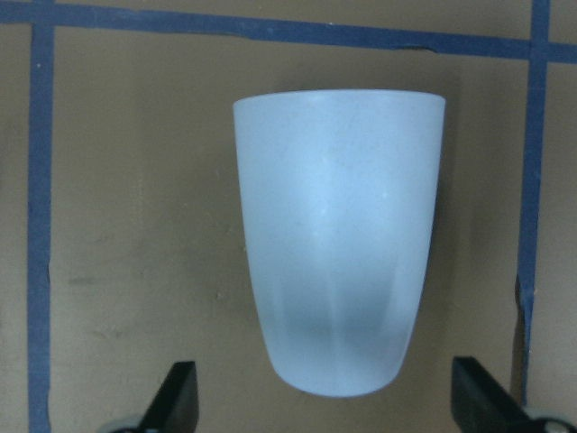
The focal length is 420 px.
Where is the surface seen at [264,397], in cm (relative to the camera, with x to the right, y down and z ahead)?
(-1.2, 8.8, 20.5)

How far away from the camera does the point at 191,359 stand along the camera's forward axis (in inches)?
7.91

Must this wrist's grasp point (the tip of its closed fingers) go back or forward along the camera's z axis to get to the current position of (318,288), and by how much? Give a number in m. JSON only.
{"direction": "back", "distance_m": 0.019}

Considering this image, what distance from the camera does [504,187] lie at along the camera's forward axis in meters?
0.213

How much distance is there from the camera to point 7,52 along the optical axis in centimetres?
18.5

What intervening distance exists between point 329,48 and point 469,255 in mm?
124

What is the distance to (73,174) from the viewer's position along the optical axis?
0.191 meters

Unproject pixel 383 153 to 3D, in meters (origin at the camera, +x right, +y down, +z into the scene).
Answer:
(0.029, -0.020, 0.131)

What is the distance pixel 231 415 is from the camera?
204 millimetres

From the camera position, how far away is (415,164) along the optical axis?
136mm

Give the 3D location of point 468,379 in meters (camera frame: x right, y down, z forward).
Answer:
(0.056, 0.051, 0.131)

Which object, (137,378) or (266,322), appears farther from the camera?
(137,378)

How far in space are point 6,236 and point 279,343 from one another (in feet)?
0.442

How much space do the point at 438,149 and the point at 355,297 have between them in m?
0.060

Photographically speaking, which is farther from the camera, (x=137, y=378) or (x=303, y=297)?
(x=137, y=378)

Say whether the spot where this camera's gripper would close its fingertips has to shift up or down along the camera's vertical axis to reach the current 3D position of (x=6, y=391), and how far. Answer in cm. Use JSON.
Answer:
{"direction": "down", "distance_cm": 2.3}

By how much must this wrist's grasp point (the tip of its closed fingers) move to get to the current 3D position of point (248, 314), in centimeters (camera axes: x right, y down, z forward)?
(-3.2, -1.1, 4.2)

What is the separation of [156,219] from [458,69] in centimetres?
16.4

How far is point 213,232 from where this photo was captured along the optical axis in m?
0.199

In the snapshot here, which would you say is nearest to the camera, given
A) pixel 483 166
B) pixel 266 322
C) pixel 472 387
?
pixel 472 387

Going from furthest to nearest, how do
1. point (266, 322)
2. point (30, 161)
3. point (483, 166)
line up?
point (483, 166) → point (30, 161) → point (266, 322)

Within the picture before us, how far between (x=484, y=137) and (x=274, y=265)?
0.439 ft

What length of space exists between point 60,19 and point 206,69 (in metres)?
0.067

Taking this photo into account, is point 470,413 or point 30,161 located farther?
point 30,161

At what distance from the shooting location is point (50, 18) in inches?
7.32

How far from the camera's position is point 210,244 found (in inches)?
7.84

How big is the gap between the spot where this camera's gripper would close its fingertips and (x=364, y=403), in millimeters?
67
